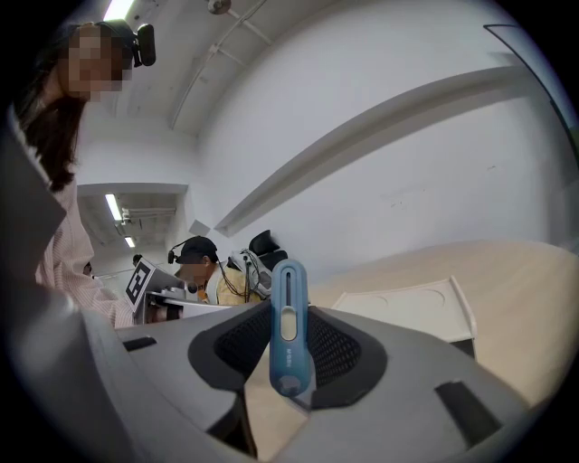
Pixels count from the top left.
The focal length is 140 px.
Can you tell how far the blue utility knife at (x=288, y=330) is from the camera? around 0.100 metres
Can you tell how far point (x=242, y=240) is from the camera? around 1.342 metres
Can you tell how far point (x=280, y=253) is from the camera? around 0.950 metres
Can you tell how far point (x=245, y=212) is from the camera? around 1.251 metres
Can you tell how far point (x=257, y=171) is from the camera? around 0.914 metres
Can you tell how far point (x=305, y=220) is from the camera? around 0.904 metres
